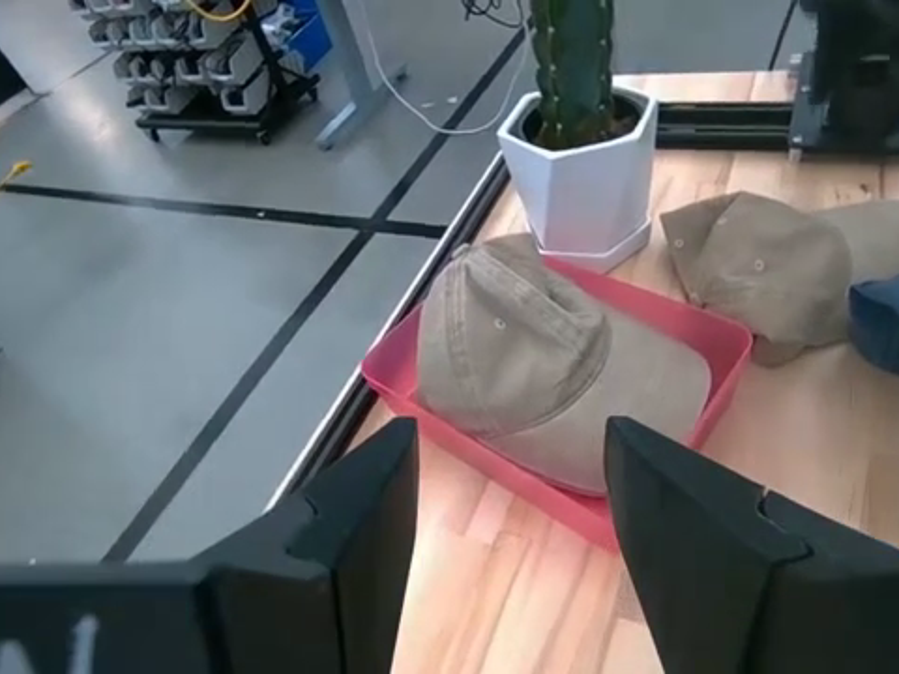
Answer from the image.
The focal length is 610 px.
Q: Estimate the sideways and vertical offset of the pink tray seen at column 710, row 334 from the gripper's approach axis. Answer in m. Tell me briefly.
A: Move 0.178 metres to the right and 0.095 metres down.
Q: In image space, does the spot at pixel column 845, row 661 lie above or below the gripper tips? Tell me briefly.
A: The spot at pixel column 845, row 661 appears below the gripper tips in the photo.
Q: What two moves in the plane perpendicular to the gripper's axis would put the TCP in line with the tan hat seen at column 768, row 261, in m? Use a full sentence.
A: It's 0.231 metres to the right and 0.046 metres down in the gripper's frame.
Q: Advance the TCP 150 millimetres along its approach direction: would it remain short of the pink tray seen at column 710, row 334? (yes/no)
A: Yes.
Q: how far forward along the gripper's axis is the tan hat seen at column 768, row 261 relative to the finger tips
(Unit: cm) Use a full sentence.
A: The forward offset of the tan hat seen at column 768, row 261 from the gripper's fingertips along the gripper's axis is 37.1 centimetres.
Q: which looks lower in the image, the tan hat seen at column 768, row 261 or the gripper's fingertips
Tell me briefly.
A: The gripper's fingertips are lower in the image.
